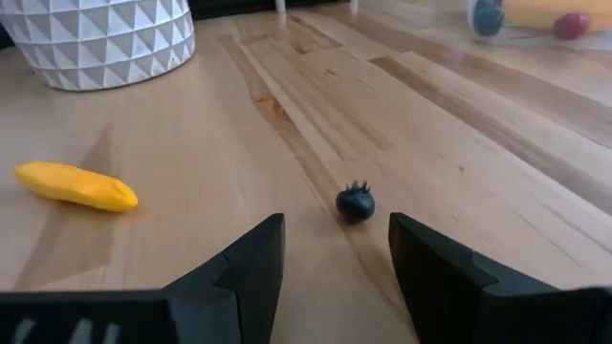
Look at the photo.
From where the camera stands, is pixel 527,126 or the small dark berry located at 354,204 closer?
the small dark berry located at 354,204
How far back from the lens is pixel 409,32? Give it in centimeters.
30.8 cm
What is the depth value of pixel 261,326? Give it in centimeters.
7.5 cm
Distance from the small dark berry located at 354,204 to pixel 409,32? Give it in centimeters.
26.0 cm
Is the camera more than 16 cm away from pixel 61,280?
no
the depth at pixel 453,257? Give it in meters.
0.070 m
